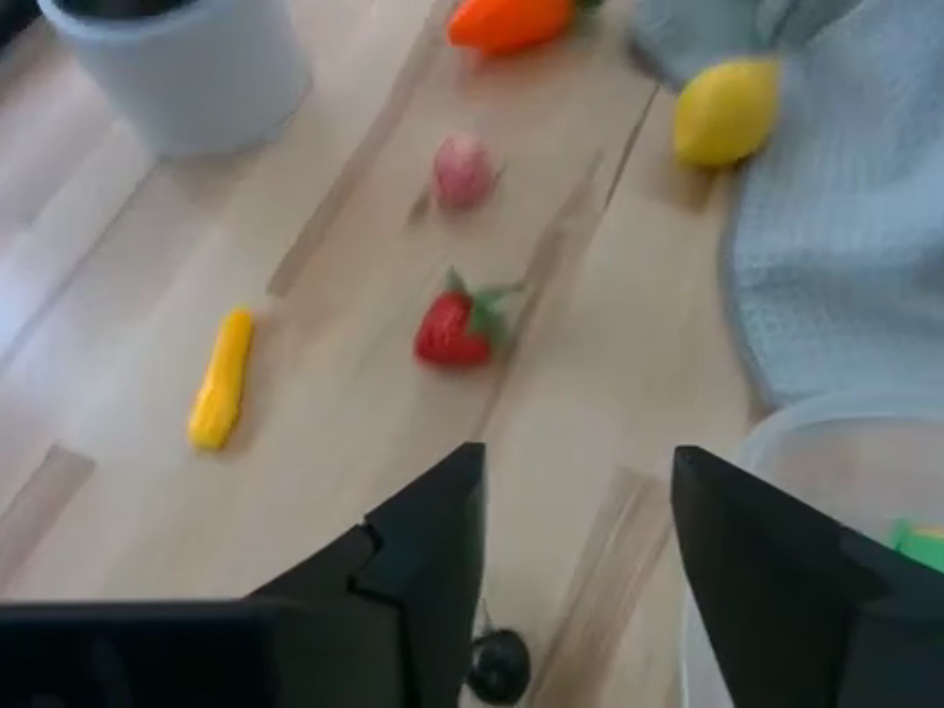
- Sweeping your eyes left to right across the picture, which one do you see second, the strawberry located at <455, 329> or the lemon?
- The lemon.
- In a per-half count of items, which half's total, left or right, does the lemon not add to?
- Left.
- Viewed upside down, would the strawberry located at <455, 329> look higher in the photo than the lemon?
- Yes.
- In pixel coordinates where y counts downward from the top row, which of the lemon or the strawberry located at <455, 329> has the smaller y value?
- The lemon.
